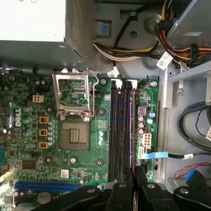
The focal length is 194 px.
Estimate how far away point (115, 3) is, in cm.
27.9
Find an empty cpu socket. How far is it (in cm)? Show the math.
Location: (75, 136)
Edges: (60, 136), (88, 136)
Size in pixels = 88 - 60 = 28 px
Real size ~ 4.0 cm
Distance = focal length * real size / size in pixels = 194 * 4.0 / 28 = 27.7 cm
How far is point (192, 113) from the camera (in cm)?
29.3
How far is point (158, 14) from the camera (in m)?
0.28
